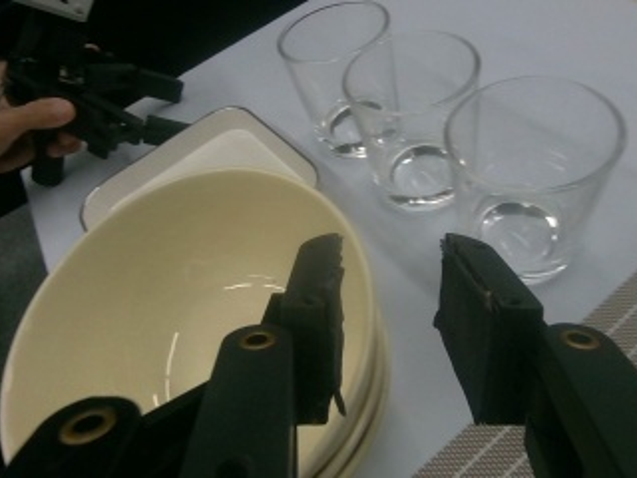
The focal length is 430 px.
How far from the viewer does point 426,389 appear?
0.211m

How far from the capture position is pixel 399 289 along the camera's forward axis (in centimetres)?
24.7

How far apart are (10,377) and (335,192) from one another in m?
0.208

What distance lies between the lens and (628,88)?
0.286 m

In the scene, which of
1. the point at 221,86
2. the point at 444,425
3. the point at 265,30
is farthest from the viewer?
the point at 265,30

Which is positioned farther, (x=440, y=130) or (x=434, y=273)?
(x=434, y=273)

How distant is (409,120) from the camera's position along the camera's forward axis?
21.1cm

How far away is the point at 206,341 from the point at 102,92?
28.9 cm

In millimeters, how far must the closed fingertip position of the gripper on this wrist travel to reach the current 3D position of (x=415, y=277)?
144

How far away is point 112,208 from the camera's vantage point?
1.160 feet

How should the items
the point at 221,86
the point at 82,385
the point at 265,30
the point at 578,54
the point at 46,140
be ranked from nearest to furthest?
the point at 82,385 < the point at 578,54 < the point at 46,140 < the point at 221,86 < the point at 265,30

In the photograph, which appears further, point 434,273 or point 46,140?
point 46,140

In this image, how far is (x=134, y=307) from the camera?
0.633 feet

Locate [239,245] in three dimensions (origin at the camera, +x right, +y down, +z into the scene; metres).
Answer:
(-0.034, 0.003, 0.195)

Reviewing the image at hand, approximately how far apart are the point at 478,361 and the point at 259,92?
1.236 ft

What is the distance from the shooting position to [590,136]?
18.7 centimetres

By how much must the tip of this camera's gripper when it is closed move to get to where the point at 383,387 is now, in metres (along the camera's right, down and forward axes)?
(0.006, 0.044, 0.041)

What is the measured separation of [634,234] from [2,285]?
1718mm

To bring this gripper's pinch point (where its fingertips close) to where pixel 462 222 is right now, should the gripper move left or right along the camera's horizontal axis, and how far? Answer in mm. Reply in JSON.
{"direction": "right", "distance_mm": 57}

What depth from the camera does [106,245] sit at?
177mm

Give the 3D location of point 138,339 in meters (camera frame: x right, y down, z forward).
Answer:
(-0.079, 0.044, 0.195)

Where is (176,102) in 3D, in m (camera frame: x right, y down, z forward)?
(-0.139, -0.134, 0.436)

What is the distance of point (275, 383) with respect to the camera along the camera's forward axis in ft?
0.200

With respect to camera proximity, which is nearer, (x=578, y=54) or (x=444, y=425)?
(x=444, y=425)

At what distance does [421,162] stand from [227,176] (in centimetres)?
11.4

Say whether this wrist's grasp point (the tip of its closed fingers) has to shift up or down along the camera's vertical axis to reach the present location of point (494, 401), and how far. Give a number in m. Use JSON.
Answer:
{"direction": "down", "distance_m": 0.021}

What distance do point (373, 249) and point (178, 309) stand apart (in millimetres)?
121
